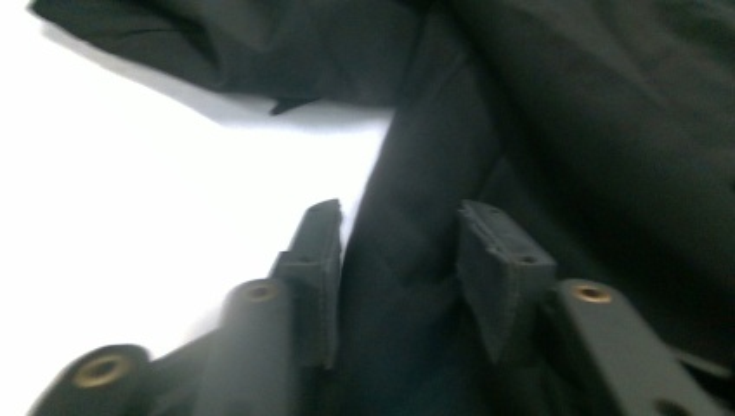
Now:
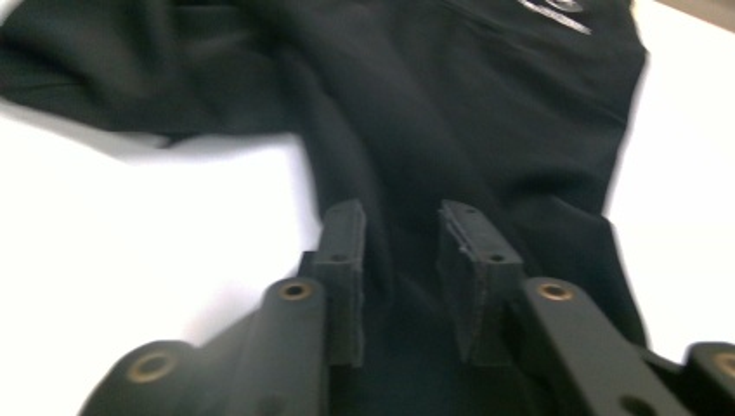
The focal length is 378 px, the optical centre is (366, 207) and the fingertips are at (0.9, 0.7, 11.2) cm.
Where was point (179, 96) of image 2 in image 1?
[303, 52]
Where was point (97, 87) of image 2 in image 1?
[206, 37]
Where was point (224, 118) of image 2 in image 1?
[350, 83]
